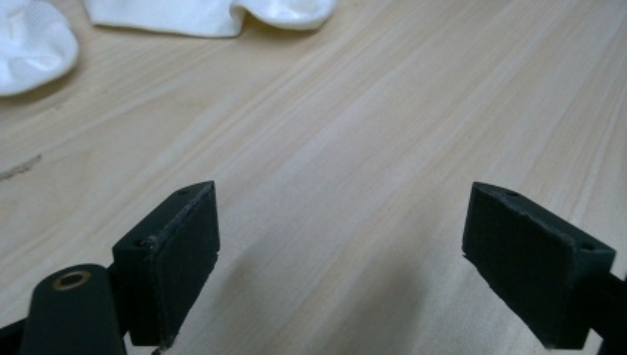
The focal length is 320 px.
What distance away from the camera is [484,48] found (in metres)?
0.183

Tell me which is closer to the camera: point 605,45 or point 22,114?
point 22,114

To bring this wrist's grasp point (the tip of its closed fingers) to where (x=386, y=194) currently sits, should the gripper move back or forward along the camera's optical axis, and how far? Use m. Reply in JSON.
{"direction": "forward", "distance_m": 0.019}

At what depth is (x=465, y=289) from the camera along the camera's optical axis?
0.113 metres

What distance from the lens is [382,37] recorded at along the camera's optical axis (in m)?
0.183

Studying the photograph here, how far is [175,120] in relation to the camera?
0.480ft

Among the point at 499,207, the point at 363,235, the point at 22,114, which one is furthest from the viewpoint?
the point at 22,114

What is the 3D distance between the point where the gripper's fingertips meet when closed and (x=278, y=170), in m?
0.035

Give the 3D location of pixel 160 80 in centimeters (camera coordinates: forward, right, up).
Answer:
(15.8, -7.5, 4.8)

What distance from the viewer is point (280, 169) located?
13.5cm

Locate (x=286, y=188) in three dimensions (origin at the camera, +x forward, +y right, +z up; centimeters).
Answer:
(13.1, -1.0, -0.5)

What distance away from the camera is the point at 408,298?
0.111 metres

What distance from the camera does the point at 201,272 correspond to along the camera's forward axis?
0.080 m

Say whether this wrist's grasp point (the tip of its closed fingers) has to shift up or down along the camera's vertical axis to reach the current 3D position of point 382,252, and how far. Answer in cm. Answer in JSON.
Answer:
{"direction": "down", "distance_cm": 2.1}

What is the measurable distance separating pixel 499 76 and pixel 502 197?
0.121 m

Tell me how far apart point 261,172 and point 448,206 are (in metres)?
0.078

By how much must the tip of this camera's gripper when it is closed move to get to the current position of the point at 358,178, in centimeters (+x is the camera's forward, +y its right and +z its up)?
(2.2, 0.9, 0.6)

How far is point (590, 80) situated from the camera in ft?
0.565

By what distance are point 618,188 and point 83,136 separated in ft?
0.767

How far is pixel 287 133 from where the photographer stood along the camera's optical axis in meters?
0.145

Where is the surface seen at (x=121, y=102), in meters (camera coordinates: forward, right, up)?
(0.150, -0.090, 0.035)

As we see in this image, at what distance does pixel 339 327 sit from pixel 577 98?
16.9 centimetres

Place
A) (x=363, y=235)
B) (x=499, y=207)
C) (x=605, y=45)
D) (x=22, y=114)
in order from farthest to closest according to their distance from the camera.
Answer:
(x=605, y=45), (x=22, y=114), (x=363, y=235), (x=499, y=207)

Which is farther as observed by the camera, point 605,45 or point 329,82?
point 605,45

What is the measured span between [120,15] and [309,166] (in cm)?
14.0

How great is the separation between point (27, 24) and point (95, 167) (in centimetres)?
9.5

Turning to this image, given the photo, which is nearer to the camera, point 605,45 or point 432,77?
point 432,77
